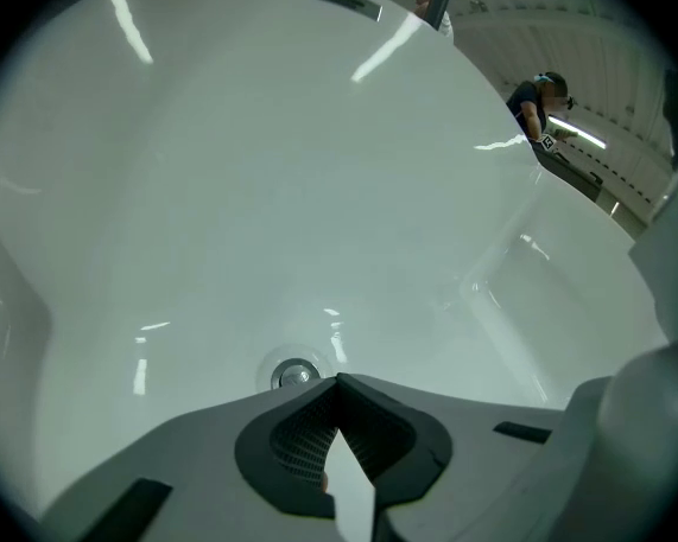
Determine whether the spot at x=451, y=202 is positioned at a distance of less than 19 centimeters from the camera.
A. Yes
B. No
B. No
Determine whether the spot at x=213, y=206 is positioned at a distance of less than 20 centimeters from the camera.
A. Yes
B. No
B. No
Determine whether the spot at x=401, y=187 is positioned at a distance of less than 100 centimeters from the camera.
A. Yes
B. No
A. Yes
Determine whether the spot at x=347, y=157 is positioned at a distance of less than 60 centimeters from the camera.
A. Yes
B. No
A. Yes
Determine whether the spot at x=474, y=228 is positioned at a distance of less than 57 centimeters from the camera.
A. No
B. Yes
B. Yes
Determine whether the spot at x=292, y=153 is positioned at a distance of less than 70 centimeters from the camera.
A. No
B. Yes
B. Yes
Could you work out the distance between the spot at x=481, y=201 and the spot at x=474, y=228?
A. 9 centimeters
B. 4 centimeters
A. 9 centimeters
